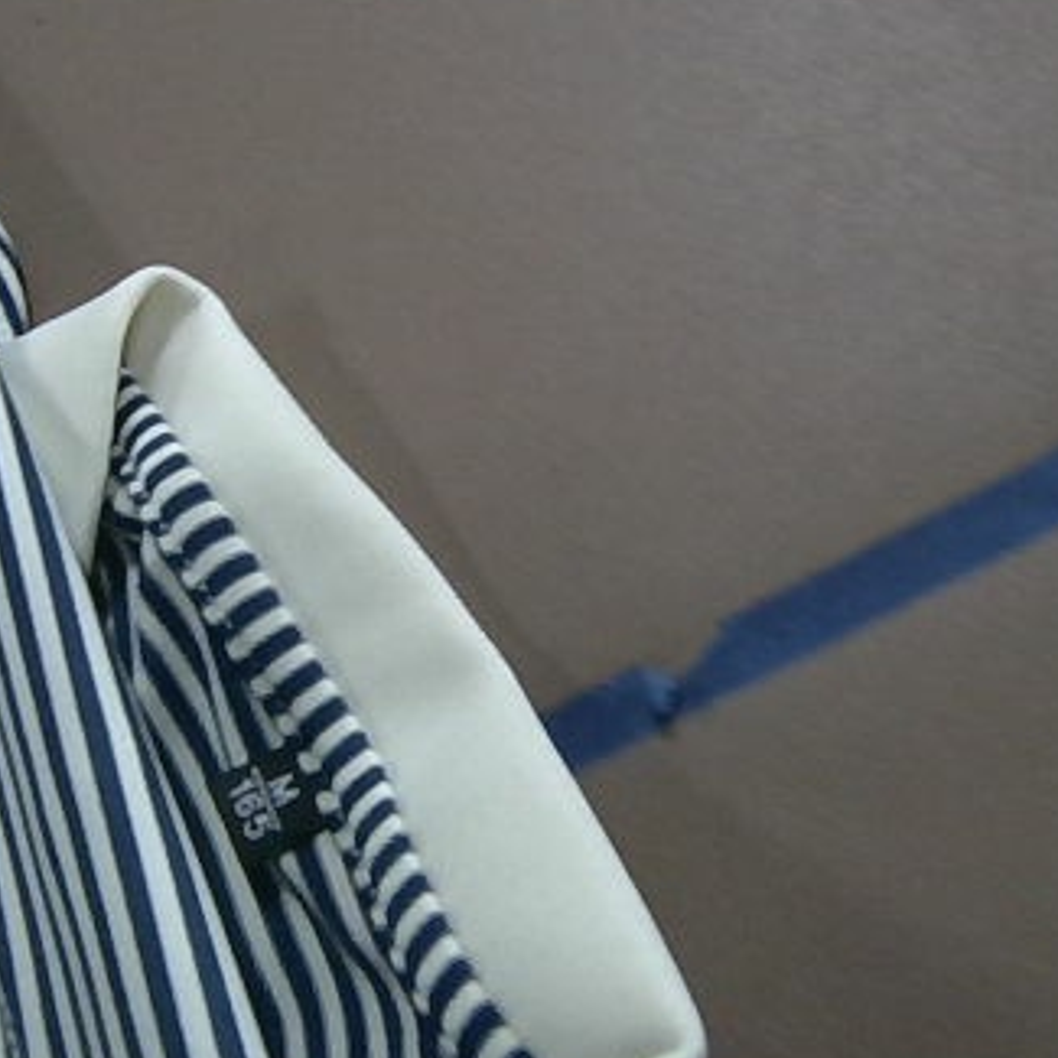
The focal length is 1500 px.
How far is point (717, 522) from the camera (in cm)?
21.3
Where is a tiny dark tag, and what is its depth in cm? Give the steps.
Location: (265, 795)
Edges: (254, 761), (287, 850)
Size in the image = sqrt((287 - 254)^2 + (850 - 761)^2) = 95 px
Real size: about 1.2 cm
Distance from the camera = focal length * real size / size in the image = 1500 * 1.2 / 95 = 18.9 cm
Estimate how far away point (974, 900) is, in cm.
18.1
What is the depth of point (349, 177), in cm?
26.3
